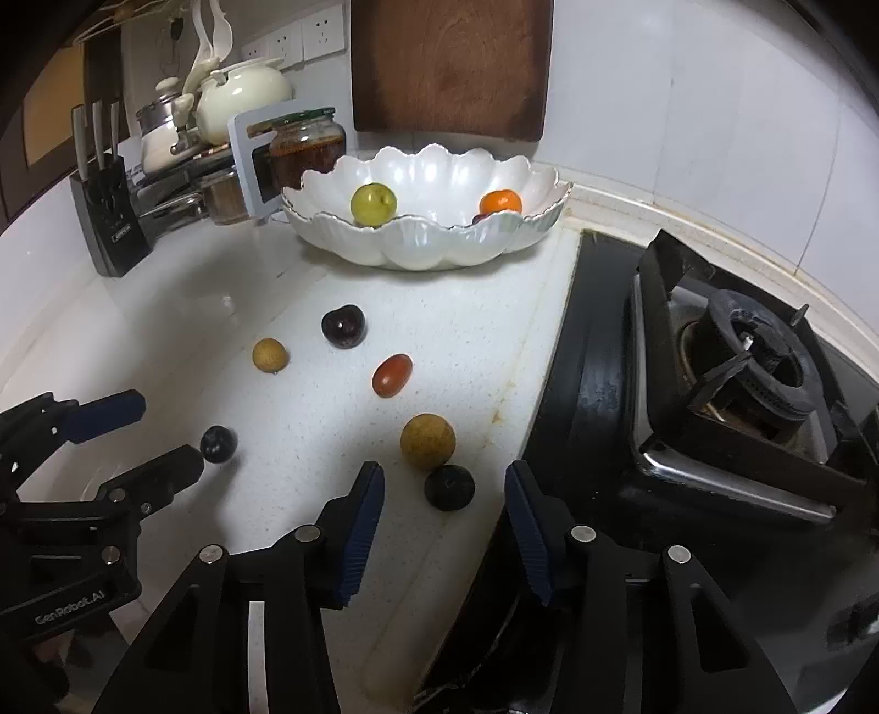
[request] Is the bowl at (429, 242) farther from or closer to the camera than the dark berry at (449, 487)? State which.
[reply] farther
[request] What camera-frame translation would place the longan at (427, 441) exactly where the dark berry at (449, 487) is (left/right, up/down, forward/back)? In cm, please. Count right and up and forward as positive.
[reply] [1.0, -1.9, -0.9]
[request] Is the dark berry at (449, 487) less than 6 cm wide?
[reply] Yep
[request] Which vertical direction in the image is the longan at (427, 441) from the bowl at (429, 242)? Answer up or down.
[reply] down
